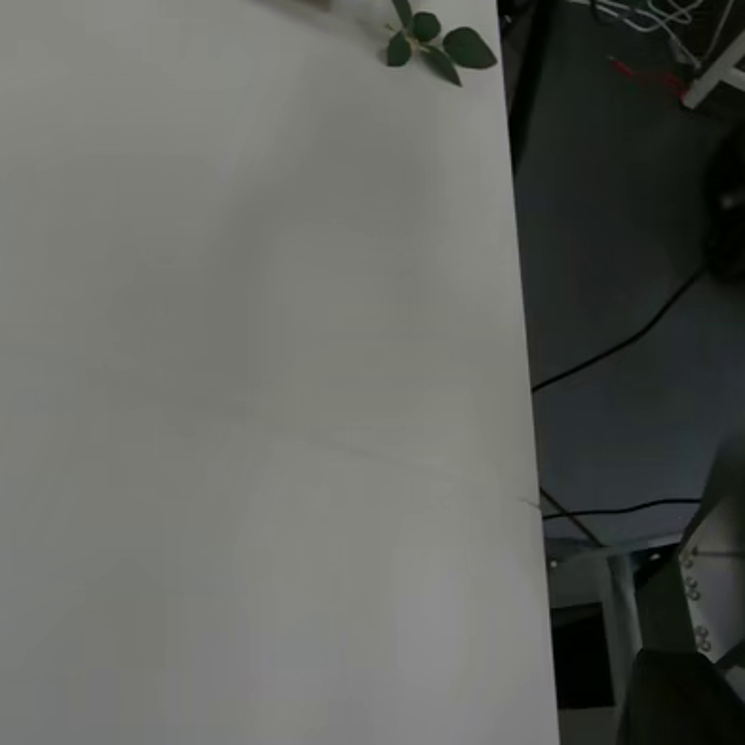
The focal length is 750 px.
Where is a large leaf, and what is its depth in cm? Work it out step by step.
Pixel: (464, 48)
Opposite edges: (450, 32), (485, 67)
Size in the image = sqrt((485 - 450)**2 + (67 - 32)**2) = 49 px
Real size ~ 5.4 cm
Distance from the camera = focal length * real size / size in the image = 750 * 5.4 / 49 = 82.7 cm
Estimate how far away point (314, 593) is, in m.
0.391
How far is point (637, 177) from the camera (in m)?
2.288
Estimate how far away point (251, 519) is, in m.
0.404
